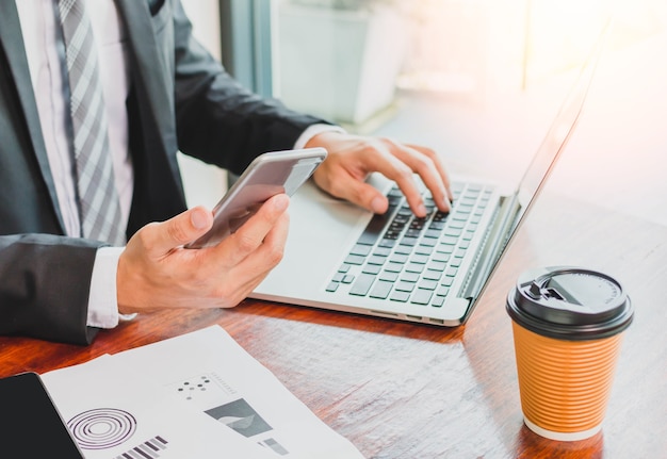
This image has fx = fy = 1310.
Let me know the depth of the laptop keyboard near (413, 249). Roughly 48 in.
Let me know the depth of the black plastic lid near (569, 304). Roughly 36 in.
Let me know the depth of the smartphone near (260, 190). Roughly 41 in.
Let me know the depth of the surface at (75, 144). Roughly 53 in.
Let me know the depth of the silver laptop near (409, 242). Roughly 49 in.
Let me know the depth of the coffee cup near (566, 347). Roughly 36 in.
